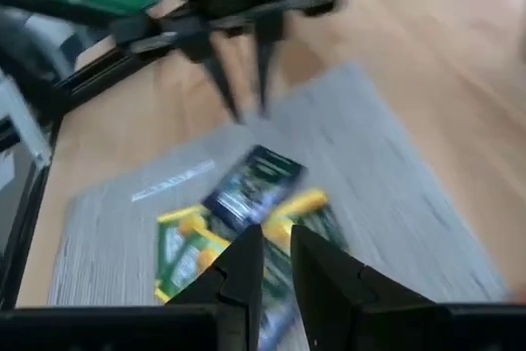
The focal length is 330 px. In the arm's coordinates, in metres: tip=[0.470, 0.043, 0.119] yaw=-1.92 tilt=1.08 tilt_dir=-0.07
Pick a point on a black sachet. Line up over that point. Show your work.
Black sachet: at (254, 191)
Spot straight below the gripper: (356, 317)
Error right in the image: about -0.061 m
Error up in the image: about 0.107 m
Image right, in the arm's axes = (cos(yaw), sin(yaw)) = (cos(-1.92), sin(-1.92)) = (-0.342, -0.940)
Image up, in the arm's axes = (-sin(yaw), cos(yaw)) = (0.940, -0.342)
Move = error right * image right + error up * image up = -0.061 * (-0.342, -0.940) + 0.107 * (0.940, -0.342) = (0.121, 0.021) m
Goal = tip + move = (0.470, 0.043) + (0.121, 0.021) = (0.591, 0.064) m
Distance to move = sqrt(0.121^2 + 0.021^2) = 0.123 m
Lined up before moving (within 0.02 m)? 0.123 >= 0.02, so no
